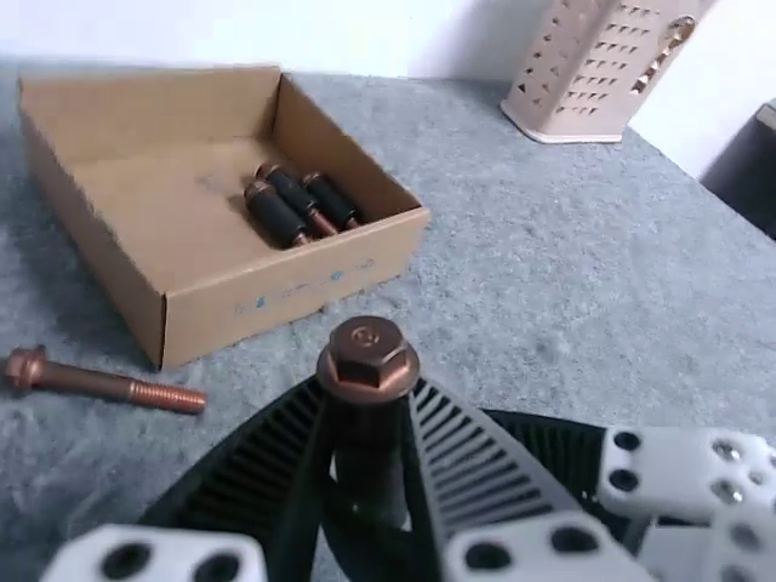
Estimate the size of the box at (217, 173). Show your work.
Real size ≈ 15.8 cm
Edges: (72, 238), (334, 122)
Size in pixels = sqrt((334 - 72)^2 + (238 - 122)^2) = 287 px
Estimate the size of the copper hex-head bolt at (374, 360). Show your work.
Real size ≈ 2.0 cm
Edges: (319, 360), (417, 360)
Size in pixels = 417 - 319 = 98 px
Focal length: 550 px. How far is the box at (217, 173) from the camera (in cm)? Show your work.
Depth = focal length * real size / size in pixels = 550 * 15.8 / 287 = 30.3 cm
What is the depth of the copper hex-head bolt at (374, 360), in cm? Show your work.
Depth = focal length * real size / size in pixels = 550 * 2.0 / 98 = 11.2 cm
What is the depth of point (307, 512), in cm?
9.3
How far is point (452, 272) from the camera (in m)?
0.320
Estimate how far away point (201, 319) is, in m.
0.223
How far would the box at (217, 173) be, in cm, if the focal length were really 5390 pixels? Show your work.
Depth = focal length * real size / size in pixels = 5390 * 15.8 / 287 = 296.7 cm
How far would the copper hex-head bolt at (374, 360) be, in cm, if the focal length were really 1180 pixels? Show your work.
Depth = focal length * real size / size in pixels = 1180 * 2.0 / 98 = 24.1 cm
